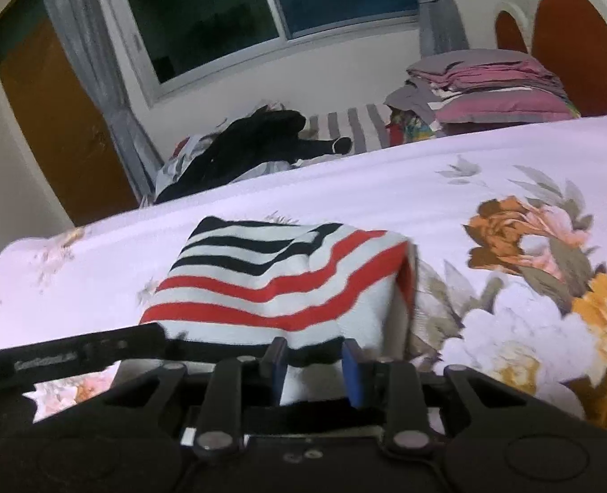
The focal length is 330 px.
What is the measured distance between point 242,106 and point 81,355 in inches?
71.56

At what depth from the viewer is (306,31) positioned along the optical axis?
1529 millimetres

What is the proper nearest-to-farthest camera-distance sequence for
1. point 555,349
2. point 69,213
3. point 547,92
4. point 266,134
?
point 555,349, point 547,92, point 266,134, point 69,213

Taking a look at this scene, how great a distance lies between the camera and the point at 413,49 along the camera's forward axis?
4.886ft

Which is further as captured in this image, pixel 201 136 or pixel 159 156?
pixel 159 156

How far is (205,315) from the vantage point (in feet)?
0.78

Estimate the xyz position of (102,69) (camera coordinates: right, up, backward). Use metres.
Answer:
(-1.175, 1.050, -1.472)

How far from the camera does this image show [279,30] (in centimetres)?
154.1

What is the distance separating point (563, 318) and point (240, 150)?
3.829ft

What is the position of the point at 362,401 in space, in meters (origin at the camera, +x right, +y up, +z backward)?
(0.018, -0.047, -0.093)

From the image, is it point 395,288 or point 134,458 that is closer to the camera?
point 134,458

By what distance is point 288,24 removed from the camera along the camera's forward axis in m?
1.52

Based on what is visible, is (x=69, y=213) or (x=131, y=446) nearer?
(x=131, y=446)

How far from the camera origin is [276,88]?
66.51 inches

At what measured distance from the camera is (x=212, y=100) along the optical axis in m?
1.74

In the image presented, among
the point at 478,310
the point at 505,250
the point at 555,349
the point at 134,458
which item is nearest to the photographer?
the point at 134,458

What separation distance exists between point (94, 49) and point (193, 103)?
0.74m

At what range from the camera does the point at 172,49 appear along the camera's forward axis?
5.264 ft

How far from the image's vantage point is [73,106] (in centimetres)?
165.5

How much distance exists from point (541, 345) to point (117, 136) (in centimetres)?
214.1

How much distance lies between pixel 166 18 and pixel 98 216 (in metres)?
1.47

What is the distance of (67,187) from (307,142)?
194.5 centimetres

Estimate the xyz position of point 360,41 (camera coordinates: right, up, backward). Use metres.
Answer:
(0.290, 1.091, -1.505)
